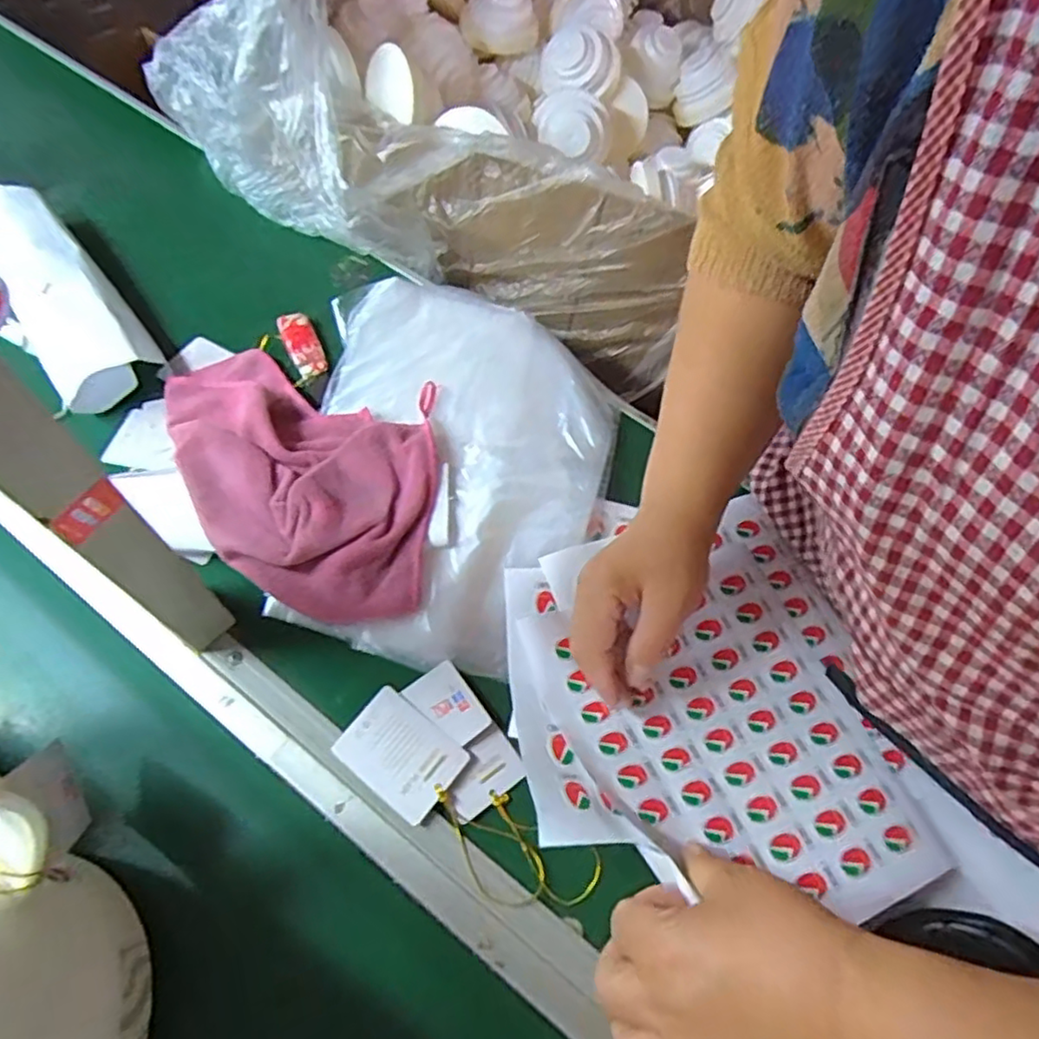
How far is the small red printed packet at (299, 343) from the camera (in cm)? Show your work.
Edges: (289, 314), (316, 377)
True span ≈ 5.7 cm
Span in pixels = √((316 − 289)² + (377 − 314)²) = 69 px
Focal length ≈ 650 px
Depth = focal length × true span / span in pixels = 650 × 5.7 / 69 = 53.7 cm
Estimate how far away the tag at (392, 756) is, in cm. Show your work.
Edges: (359, 714), (445, 790)
True span ≈ 6.9 cm
Span in pixels = √((445 − 359)² + (790 − 714)²) = 115 px
Depth = focal length × true span / span in pixels = 650 × 6.9 / 115 = 39.0 cm
